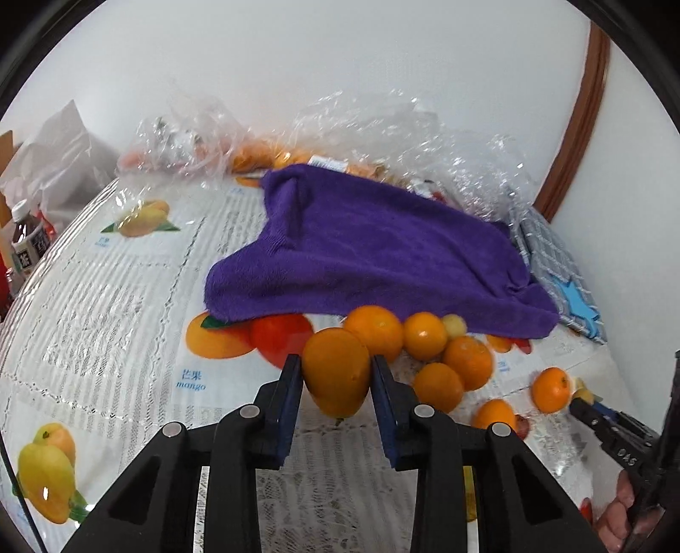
**Straight-line distance, the purple towel near x=374, y=255 to the oval orange fruit near x=337, y=371?**
0.166 metres.

**Of the oval orange fruit near x=337, y=371 and the purple towel near x=374, y=255, which has the smaller depth?**
The oval orange fruit.

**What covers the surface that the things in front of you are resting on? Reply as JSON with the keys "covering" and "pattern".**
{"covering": "tablecloth", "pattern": "printed text and fruit"}

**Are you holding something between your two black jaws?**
Yes, I am.

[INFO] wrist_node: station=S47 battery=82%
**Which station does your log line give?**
Station S47

**Depth to pixel x=404, y=464, please.**
0.066 metres.

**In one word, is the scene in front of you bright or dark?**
Bright

